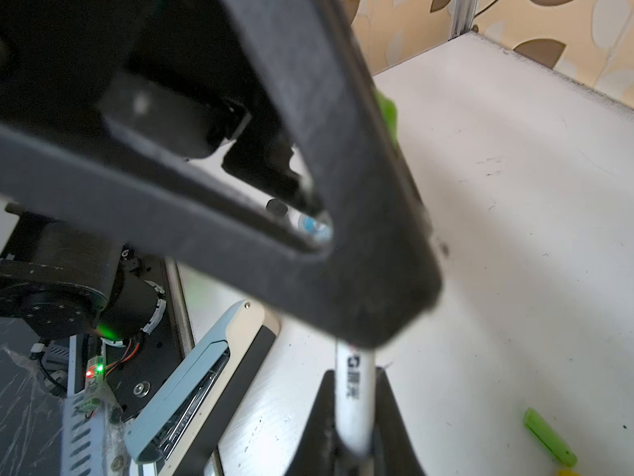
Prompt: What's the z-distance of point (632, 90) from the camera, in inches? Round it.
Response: 15 in.

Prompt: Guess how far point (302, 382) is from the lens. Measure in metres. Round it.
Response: It's roughly 0.28 m from the lens.

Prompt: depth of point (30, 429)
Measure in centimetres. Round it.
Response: 32 cm, roughly.

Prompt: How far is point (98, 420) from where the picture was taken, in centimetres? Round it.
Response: Maybe 30 cm.

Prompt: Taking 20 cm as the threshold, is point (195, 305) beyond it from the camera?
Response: Yes

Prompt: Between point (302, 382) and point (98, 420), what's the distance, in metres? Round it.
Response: Just about 0.19 m.

